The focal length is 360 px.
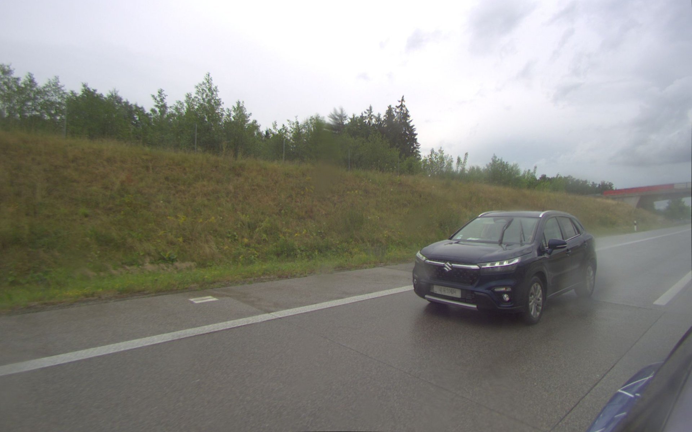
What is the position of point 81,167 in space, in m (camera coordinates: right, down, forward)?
(-9.15, -1.49, 12.62)

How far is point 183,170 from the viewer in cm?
1528

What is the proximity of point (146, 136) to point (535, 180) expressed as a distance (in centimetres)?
4791

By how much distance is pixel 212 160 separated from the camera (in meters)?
16.8

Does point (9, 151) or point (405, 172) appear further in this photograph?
point (405, 172)

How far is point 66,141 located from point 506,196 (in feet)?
106

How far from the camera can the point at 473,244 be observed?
5.59m

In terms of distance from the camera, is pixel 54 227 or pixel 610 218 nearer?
pixel 54 227

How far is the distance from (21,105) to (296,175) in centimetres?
1187

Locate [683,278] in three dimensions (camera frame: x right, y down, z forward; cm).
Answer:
(796, 148, 832)

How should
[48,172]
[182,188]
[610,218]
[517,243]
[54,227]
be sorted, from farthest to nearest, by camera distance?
[610,218] → [182,188] → [48,172] → [54,227] → [517,243]

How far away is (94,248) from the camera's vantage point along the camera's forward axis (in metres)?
9.70

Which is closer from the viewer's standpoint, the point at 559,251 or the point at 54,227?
the point at 559,251

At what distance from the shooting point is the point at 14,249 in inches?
347

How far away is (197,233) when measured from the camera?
472 inches

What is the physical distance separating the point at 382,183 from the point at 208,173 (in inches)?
445

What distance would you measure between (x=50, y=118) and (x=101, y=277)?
11.4 m

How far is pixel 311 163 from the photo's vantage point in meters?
21.4

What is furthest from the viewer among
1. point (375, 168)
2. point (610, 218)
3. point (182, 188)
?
point (610, 218)

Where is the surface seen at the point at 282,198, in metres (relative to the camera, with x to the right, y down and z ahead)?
(-2.68, -0.60, 16.18)

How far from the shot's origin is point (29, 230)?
950cm

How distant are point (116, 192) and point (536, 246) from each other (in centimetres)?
1281

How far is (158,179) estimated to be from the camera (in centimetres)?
1382
